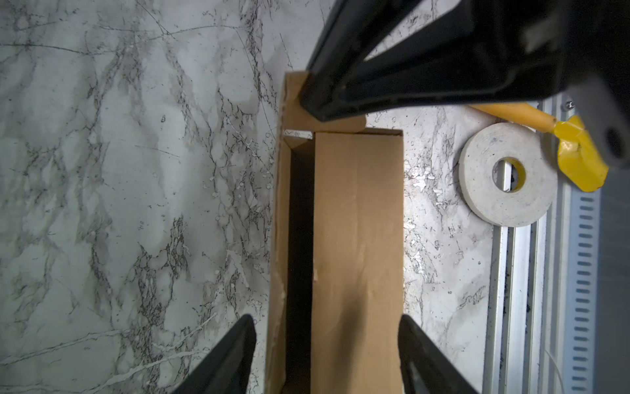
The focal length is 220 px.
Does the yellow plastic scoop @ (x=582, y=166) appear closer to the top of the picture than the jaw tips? Yes.
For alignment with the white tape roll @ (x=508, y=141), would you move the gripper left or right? It's right for the white tape roll @ (x=508, y=141).
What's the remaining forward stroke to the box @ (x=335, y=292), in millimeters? Roughly 19 mm.
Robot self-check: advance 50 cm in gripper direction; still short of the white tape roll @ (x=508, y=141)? No
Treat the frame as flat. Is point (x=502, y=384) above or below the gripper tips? Point (x=502, y=384) appears below the gripper tips in the frame.
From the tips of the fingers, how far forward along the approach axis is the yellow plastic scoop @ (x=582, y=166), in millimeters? I'd say 185 mm.
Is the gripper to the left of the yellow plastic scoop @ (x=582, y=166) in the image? Yes
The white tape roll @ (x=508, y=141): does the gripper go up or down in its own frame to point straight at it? Move the gripper up.
